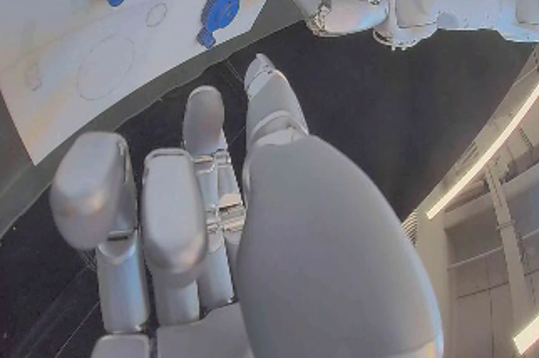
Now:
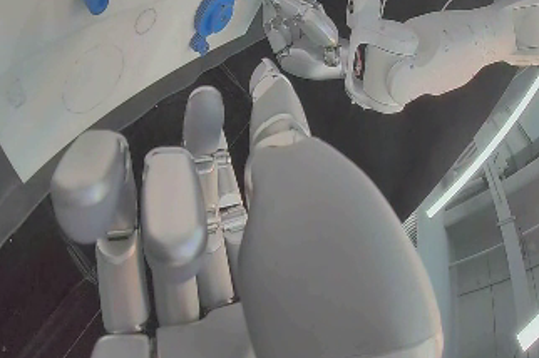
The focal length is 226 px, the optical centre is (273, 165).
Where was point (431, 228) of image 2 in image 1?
[430, 229]
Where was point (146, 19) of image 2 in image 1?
[157, 13]
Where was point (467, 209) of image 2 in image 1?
[467, 212]
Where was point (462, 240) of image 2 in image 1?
[462, 242]
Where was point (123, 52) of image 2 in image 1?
[134, 43]
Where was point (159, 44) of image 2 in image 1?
[168, 37]
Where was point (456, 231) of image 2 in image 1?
[455, 234]
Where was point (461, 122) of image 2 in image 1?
[461, 124]
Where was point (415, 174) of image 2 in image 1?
[415, 174]
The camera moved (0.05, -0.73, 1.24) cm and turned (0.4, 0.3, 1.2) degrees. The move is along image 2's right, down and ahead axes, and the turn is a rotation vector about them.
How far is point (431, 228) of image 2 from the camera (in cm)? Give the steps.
Same point in image 1: (430, 229)
Lens distortion: too large to triangulate
Depth ≈ 197.4 cm
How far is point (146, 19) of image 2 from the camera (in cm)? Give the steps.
Same point in image 1: (157, 13)
Lens distortion: too large to triangulate
Depth ≈ 16.8 cm
